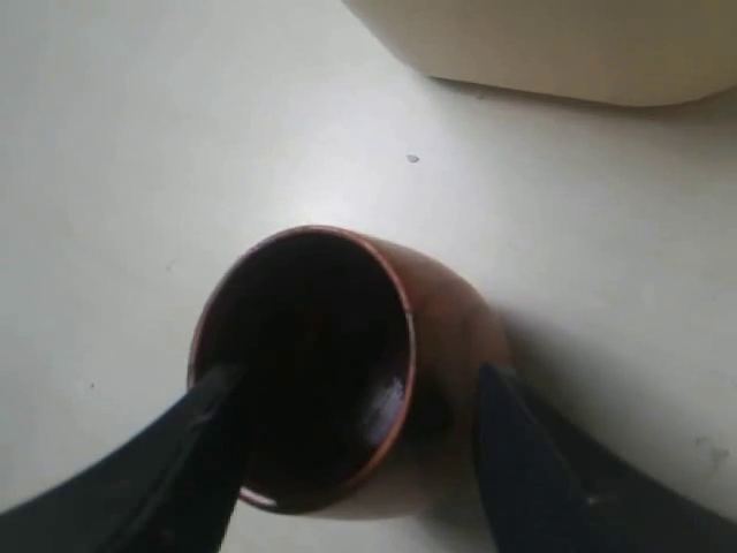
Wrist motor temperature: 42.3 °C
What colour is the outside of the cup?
The outside of the cup is reddish brown.
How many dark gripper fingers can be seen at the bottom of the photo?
There are two dark gripper fingers.
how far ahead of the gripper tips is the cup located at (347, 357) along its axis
Approximately 6.5 cm
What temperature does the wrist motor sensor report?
The wrist motor sensor reports 42.3 °C.
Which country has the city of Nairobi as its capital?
Kenya
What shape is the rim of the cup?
The rim of the cup is round.
